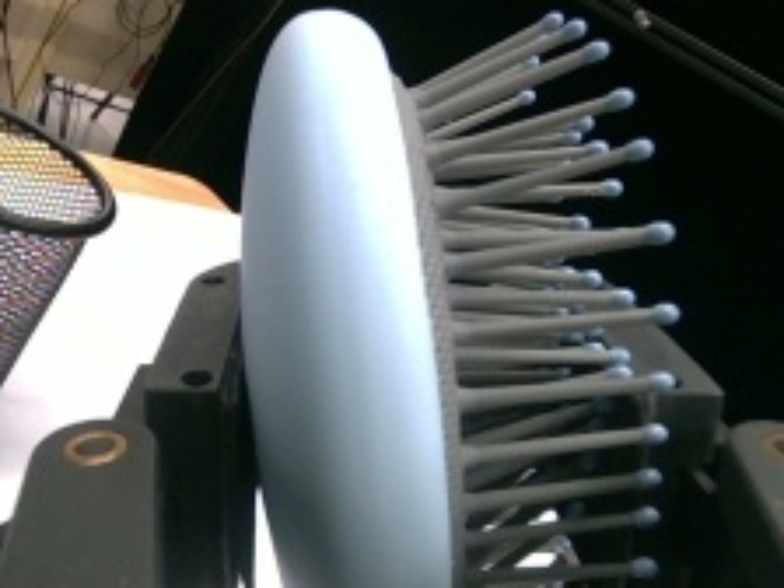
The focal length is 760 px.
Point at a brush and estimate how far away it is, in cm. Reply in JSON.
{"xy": [442, 376], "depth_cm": 7.3}
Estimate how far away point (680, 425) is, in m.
0.078
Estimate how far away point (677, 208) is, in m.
1.173
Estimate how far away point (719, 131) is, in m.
1.133
